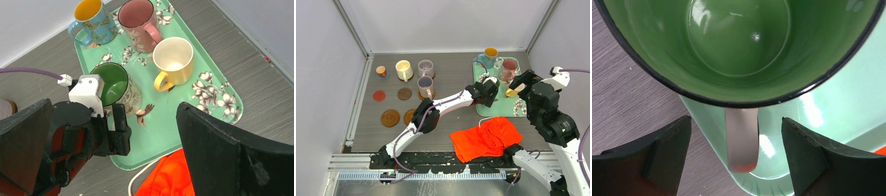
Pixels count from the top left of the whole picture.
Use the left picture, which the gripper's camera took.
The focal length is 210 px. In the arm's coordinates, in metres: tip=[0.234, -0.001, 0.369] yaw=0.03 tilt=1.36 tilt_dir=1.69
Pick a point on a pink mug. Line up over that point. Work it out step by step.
Pink mug: pixel (138, 22)
Spot straight below the gripper: (176, 159)
Gap right in the picture: about -0.041 m
Gap up in the picture: about 0.301 m
Picture right, in the arm's axes = (cos(yaw), sin(yaw)) = (cos(0.03), sin(0.03)) = (1.000, 0.030)
Picture up, in the arm's axes = (-sin(yaw), cos(yaw)) = (-0.030, 1.000)
Move = gap right * picture right + gap up * picture up = -0.041 * (1.000, 0.030) + 0.301 * (-0.030, 1.000) = (-0.050, 0.300) m
Goal = tip + move = (0.234, -0.001) + (-0.050, 0.300) = (0.184, 0.299) m
Distance to move = sqrt((-0.050)^2 + 0.300^2) = 0.304 m
Lined up before moving (within 0.02 m)? 0.304 >= 0.02, so no
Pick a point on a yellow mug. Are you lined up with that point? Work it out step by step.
Yellow mug: pixel (172, 60)
Spot straight below the gripper: (176, 159)
Gap right in the picture: about 0.020 m
Gap up in the picture: about 0.215 m
Picture right, in the arm's axes = (cos(yaw), sin(yaw)) = (cos(0.03), sin(0.03)) = (1.000, 0.030)
Picture up, in the arm's axes = (-sin(yaw), cos(yaw)) = (-0.030, 1.000)
Move = gap right * picture right + gap up * picture up = 0.020 * (1.000, 0.030) + 0.215 * (-0.030, 1.000) = (0.014, 0.216) m
Goal = tip + move = (0.234, -0.001) + (0.014, 0.216) = (0.248, 0.215) m
Distance to move = sqrt(0.014^2 + 0.216^2) = 0.216 m
Lined up (within 0.02 m)? 0.216 >= 0.02, so no
